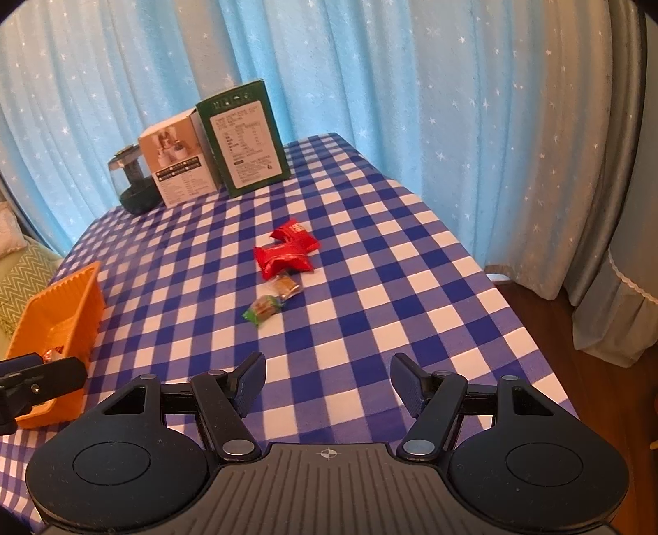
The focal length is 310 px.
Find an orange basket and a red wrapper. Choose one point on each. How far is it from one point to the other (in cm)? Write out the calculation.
Orange basket: pixel (69, 299), depth ≈ 39.4 cm
Red wrapper: pixel (291, 231), depth ≈ 39.2 cm
Difference across the image ≈ 41.2 cm
Depth difference = 39.4 − 39.2 = 0.2 cm
Total distance = √(difference across the image² + depth difference²) = √(41.2² + 0.2²) = 41.2 cm
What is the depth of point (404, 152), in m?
0.83
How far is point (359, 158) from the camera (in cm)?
57.7
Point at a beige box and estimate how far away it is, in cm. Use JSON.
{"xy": [174, 147], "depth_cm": 54.2}
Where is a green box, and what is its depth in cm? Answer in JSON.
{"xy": [238, 123], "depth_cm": 47.7}
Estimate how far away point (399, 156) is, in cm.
83.7
